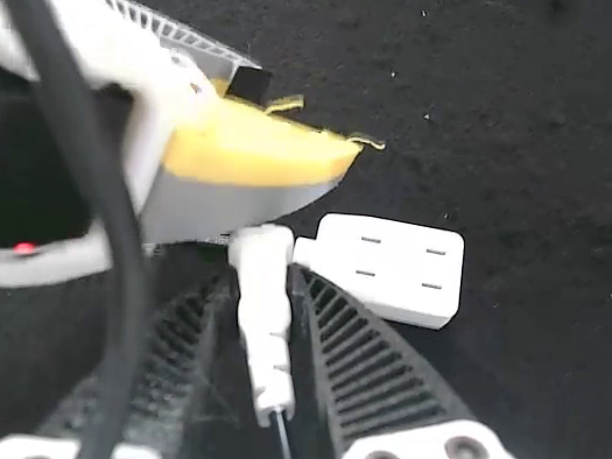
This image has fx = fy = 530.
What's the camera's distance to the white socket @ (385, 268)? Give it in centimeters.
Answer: About 17.3 centimeters.
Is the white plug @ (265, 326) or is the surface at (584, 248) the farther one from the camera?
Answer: It would be the surface at (584, 248).
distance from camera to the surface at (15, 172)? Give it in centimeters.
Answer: Its depth is about 8.1 centimeters.
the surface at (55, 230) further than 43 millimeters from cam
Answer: yes
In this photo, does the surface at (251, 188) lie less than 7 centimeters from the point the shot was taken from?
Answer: no
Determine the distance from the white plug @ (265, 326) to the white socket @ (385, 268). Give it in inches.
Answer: Estimated: 2.6 inches.
